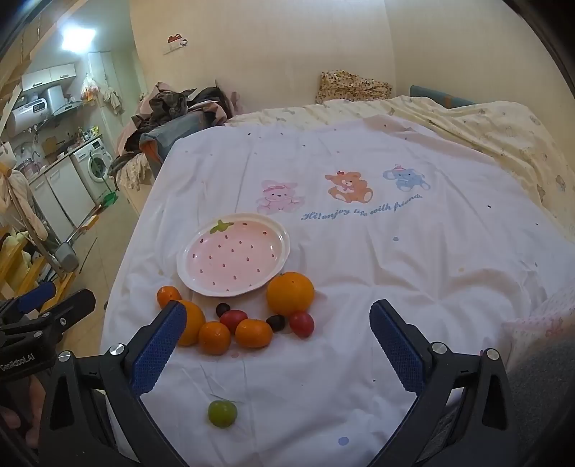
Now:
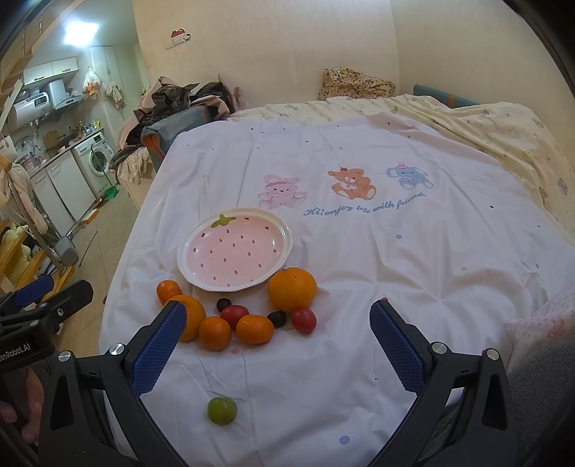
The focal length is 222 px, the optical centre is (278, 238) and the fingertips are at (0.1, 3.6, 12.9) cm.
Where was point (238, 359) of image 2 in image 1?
[237, 363]
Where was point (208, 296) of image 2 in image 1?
[208, 301]
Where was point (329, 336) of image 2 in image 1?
[326, 339]
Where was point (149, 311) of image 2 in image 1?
[149, 316]
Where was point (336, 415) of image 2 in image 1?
[334, 416]
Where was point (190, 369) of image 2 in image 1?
[190, 372]
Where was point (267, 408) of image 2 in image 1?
[266, 411]
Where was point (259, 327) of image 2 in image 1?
[257, 331]
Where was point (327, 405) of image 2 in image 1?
[326, 407]
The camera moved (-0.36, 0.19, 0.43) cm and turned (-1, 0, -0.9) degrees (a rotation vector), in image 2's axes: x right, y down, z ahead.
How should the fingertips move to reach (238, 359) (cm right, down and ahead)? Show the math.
Match in image 1: (237, 363)
Lens distortion: too large to triangulate
Depth ~ 22.6 cm
Right of the camera ~ -4.7 cm
Down from the camera ~ 13.9 cm
Offset = (right, down, depth) - fingertips = (-4.7, 13.9, 22.6) - (0.1, 3.6, 12.9) = (-4.8, 10.3, 9.7) cm
Would closing now pinch that exact spot? no
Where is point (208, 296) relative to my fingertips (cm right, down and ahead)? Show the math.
Match in image 1: (208, 301)
Lens distortion: small
Corrected for the turn = (208, 301) rotated by (1, 0, 0.9) degrees = (207, 296)
Disparity in x = 207 - 208 = -1 px, too small to triangulate
Depth ~ 31.3 cm
Right of the camera ~ -10.4 cm
Down from the camera ~ 8.6 cm
Offset = (right, down, depth) - fingertips = (-10.4, 8.6, 31.3) - (0.1, 3.6, 12.9) = (-10.5, 5.0, 18.4) cm
Would closing now pinch that exact spot? no
